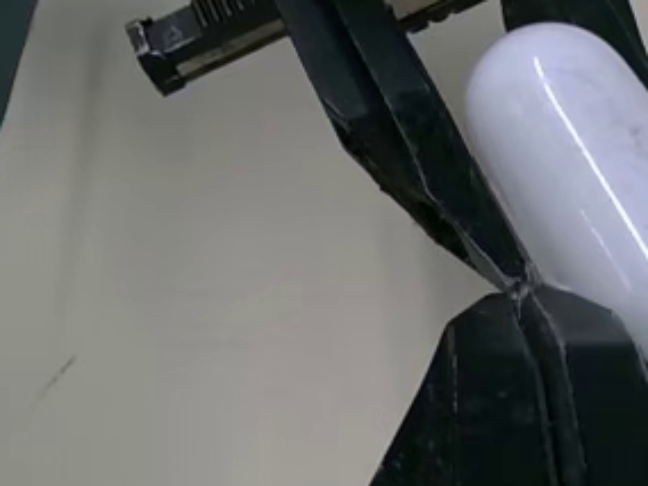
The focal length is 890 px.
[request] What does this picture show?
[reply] A close-up from a gripper's camera shows black gripper parts over a pale grey surface, with a glossy white rounded object on the right and a dark ridged object at the top.
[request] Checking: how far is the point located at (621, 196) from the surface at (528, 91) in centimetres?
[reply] 2.2 cm.
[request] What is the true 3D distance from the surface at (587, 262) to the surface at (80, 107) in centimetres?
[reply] 25.4 cm.
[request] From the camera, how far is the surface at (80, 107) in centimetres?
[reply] 31.8 cm.
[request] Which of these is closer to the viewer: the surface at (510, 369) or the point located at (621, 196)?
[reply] The surface at (510, 369).
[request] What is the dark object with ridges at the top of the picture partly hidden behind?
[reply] It is partly hidden behind a black gripper finger.
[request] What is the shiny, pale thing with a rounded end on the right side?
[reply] It is a smooth white cylinder-like object with a domed end, but exactly what it is isn't clear.
